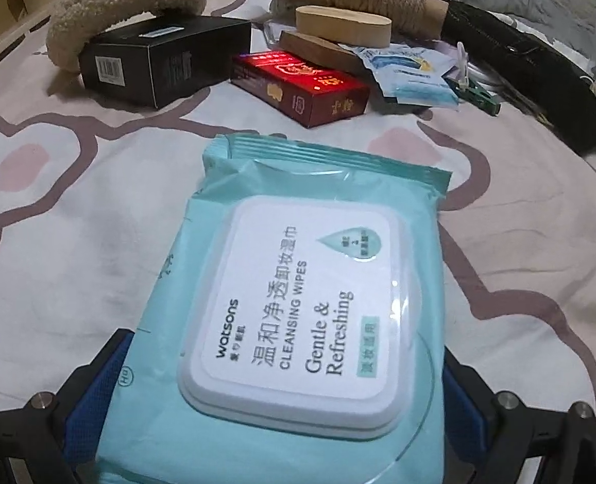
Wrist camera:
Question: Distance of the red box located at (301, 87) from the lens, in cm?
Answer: Around 16.8 centimeters

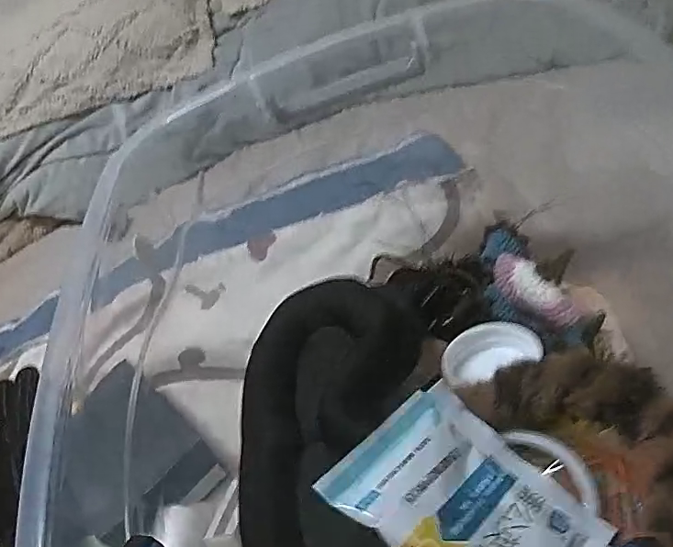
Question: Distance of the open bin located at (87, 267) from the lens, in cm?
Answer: Around 22.2 centimeters

